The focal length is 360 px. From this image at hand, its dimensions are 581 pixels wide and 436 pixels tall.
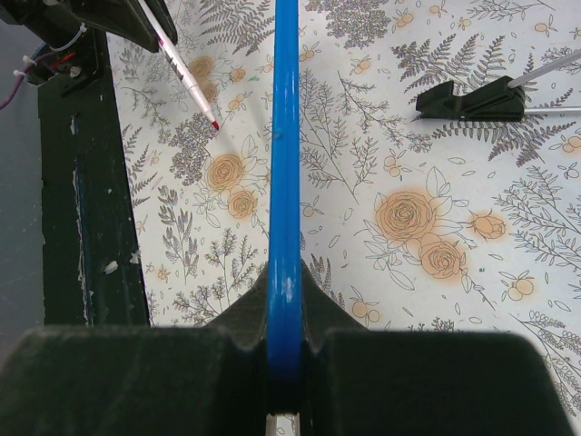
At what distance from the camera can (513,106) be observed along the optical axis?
9.79 inches

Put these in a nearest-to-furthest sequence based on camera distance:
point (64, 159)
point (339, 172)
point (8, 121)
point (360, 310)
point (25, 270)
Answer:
point (360, 310), point (339, 172), point (25, 270), point (64, 159), point (8, 121)

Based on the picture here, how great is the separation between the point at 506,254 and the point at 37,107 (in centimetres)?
59.6

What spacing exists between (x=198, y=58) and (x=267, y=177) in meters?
0.194

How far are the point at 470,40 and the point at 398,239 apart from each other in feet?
0.604

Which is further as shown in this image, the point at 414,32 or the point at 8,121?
the point at 8,121

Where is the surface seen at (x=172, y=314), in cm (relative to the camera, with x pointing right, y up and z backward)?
(-10.2, -8.0, -30.7)

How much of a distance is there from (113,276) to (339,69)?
0.295 meters

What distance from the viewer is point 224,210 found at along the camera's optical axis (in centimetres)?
32.6

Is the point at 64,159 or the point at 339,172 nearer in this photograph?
the point at 339,172

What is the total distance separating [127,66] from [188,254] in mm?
290

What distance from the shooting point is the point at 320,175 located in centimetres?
30.3

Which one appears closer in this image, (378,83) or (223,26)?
(378,83)

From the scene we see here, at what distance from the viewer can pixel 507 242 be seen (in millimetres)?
237

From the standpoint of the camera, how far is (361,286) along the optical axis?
261 millimetres

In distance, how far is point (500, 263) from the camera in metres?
0.234

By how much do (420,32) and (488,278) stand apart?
0.224m

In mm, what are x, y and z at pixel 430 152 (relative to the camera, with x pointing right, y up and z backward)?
(109, 54, -277)

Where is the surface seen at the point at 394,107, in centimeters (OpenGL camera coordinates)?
(8.8, 9.7, -30.1)

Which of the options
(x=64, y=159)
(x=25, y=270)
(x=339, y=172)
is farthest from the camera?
(x=64, y=159)

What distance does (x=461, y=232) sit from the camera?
249mm

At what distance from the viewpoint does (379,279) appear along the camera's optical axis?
10.16 inches

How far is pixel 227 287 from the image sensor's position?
0.978ft
